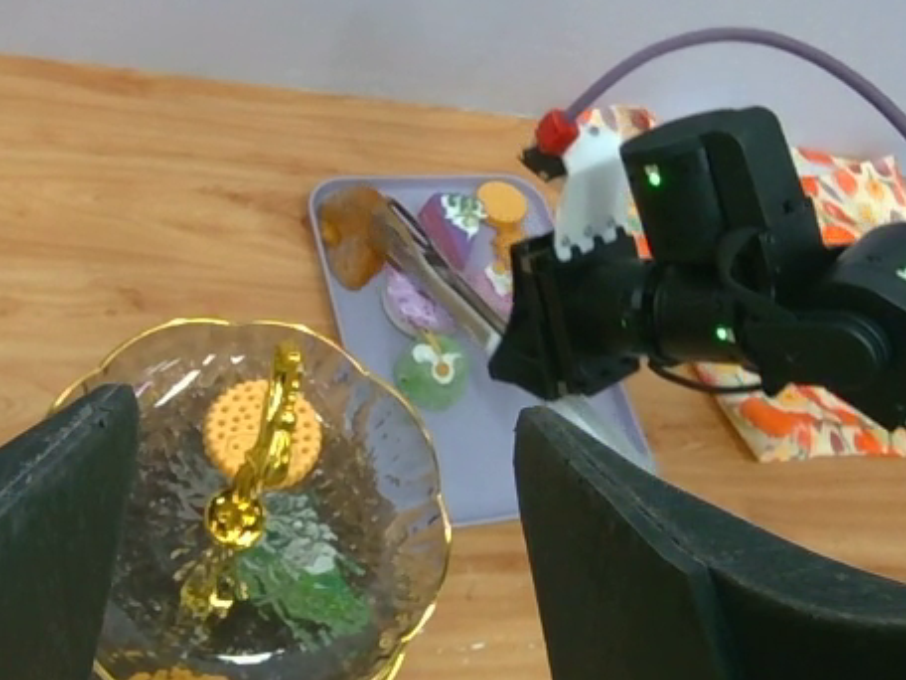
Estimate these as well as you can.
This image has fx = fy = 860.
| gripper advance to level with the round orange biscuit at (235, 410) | 4.4 inches |
